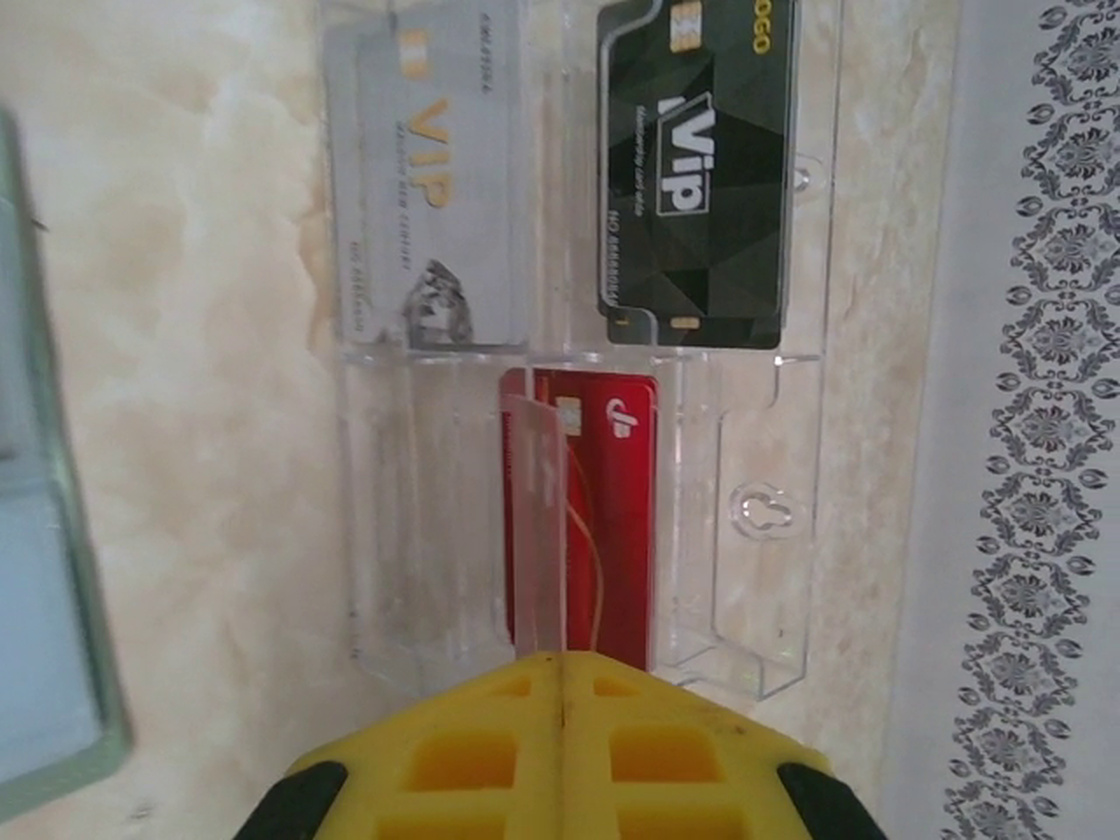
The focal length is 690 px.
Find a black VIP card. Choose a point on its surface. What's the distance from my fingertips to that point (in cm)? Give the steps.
Where the fingertips would meet: pixel (564, 687), depth ~ 9.3 cm
Black VIP card: pixel (697, 70), depth ~ 17.6 cm
Forward = object depth - fingertip depth = 17.6 - 9.3 = 8.3 cm
Right of the fingertips ~ 3.5 cm
Down from the fingertips ~ -12.7 cm
Total distance = sqrt(forward**2 + right**2 + down**2) = sqrt(8.3**2 + 3.5**2 + (-12.7)**2) = 15.6 cm
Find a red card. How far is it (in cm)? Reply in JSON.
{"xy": [608, 410], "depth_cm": 18.7}
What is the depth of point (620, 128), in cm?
19.0
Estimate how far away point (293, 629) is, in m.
0.20
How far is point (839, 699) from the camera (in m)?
0.46
